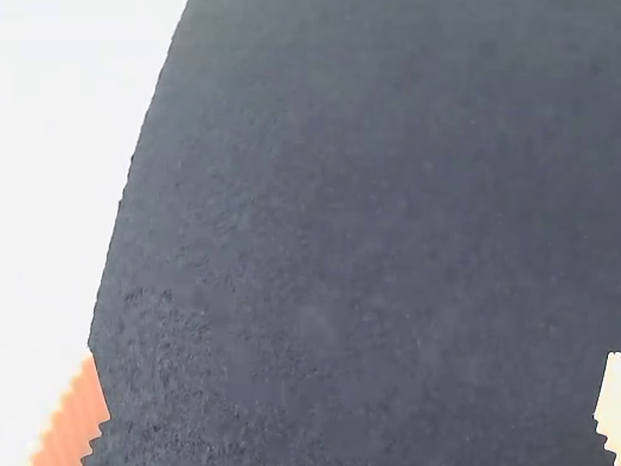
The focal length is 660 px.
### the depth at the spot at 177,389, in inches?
12.4 in.

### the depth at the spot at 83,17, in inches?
22.0 in.

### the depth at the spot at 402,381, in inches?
12.1 in.

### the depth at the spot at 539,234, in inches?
13.9 in.

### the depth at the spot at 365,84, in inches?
17.3 in.

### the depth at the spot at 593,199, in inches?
14.3 in.

